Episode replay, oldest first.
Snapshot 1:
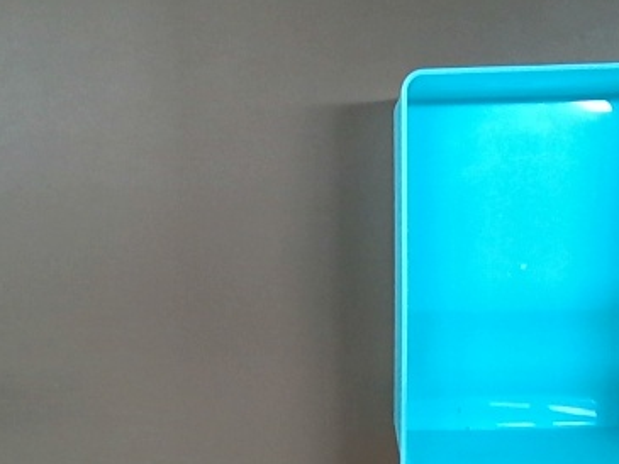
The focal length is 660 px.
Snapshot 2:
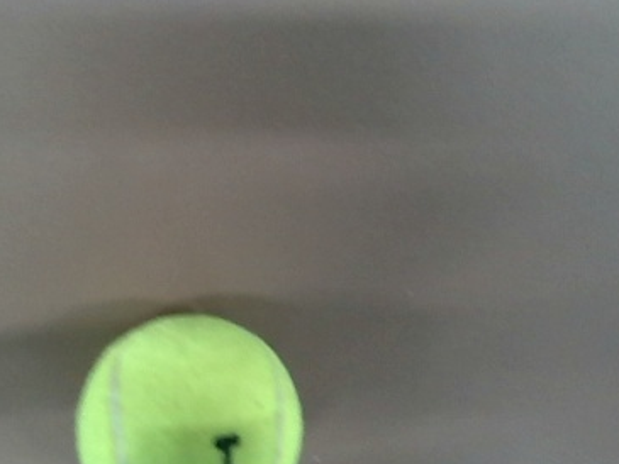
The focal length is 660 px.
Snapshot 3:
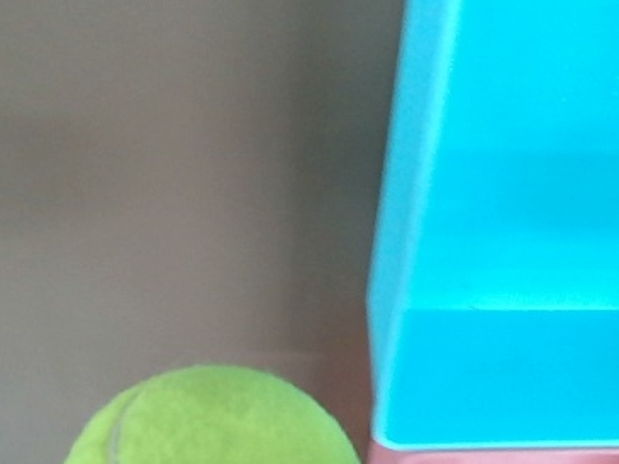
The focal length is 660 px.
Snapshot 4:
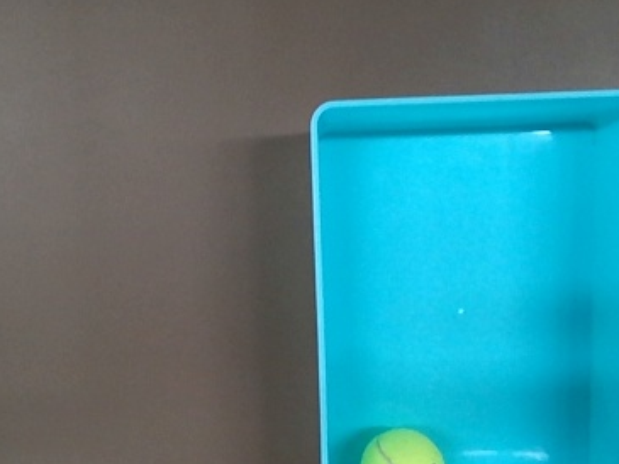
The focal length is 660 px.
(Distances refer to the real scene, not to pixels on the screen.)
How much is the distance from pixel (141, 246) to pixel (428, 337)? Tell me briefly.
Just about 24.2 cm.
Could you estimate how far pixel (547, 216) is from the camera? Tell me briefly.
Somewhere near 53.3 cm.
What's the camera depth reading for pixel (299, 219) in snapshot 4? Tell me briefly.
52.2 cm.
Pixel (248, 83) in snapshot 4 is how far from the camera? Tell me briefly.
The depth is 51.4 cm.
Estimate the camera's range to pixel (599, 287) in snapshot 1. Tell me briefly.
59.0 cm from the camera.
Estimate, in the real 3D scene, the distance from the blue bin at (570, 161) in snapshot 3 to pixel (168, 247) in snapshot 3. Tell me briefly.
~23.1 cm
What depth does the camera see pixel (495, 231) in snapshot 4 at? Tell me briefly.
Somewhere near 53.2 cm.
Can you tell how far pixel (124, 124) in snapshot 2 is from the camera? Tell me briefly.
18.5 cm.
